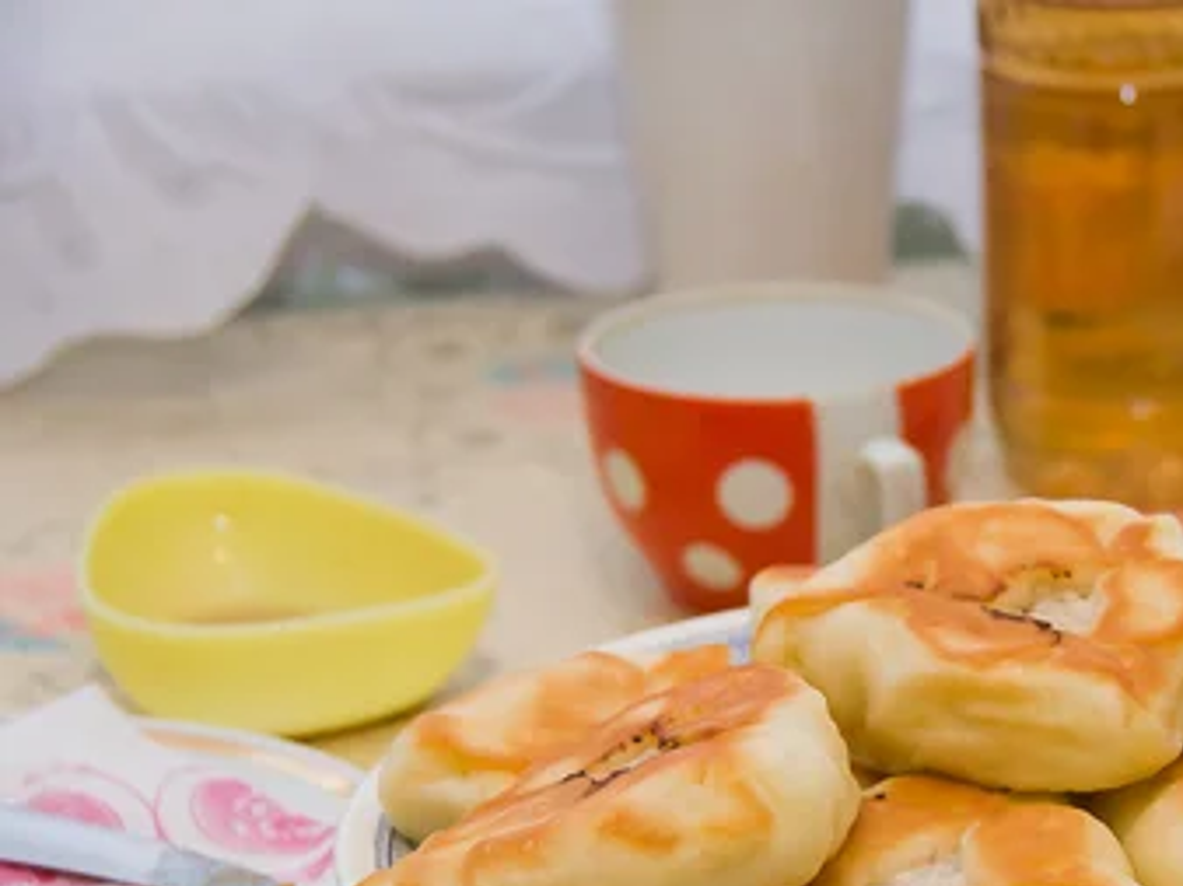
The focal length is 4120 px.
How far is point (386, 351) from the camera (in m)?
1.238
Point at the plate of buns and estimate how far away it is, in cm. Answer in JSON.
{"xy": [1030, 849], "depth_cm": 72.3}
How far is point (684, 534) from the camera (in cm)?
99.5
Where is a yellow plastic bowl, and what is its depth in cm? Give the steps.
Pixel: (278, 600)
Edges: (82, 583), (484, 621)
Size in pixels = sqrt((484 - 82)**2 + (621 - 583)**2) = 404 px
Physical size ~ 9.6 cm
Distance = focal length * physical size / size in pixels = 4120 * 9.6 / 404 = 97.9 cm
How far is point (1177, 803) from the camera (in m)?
0.739
